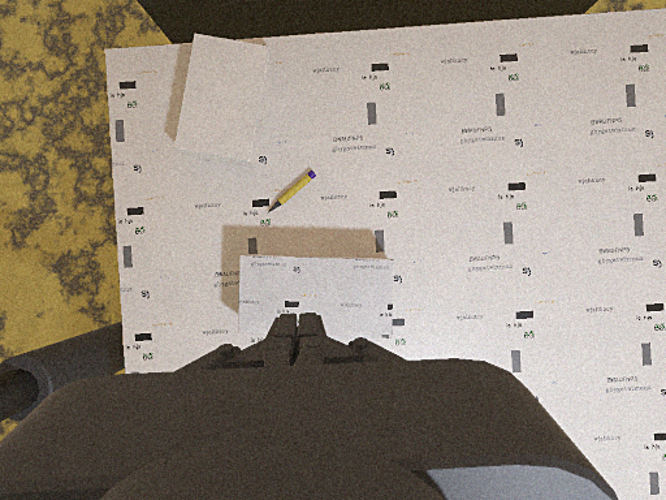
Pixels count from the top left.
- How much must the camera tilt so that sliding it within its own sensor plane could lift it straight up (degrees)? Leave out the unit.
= 89
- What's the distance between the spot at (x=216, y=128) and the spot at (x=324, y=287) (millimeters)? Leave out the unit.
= 248
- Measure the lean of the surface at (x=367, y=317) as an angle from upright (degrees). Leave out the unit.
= 90
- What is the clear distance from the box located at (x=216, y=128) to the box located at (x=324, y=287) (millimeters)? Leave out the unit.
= 121
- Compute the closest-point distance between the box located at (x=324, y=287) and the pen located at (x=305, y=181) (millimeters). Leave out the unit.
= 58
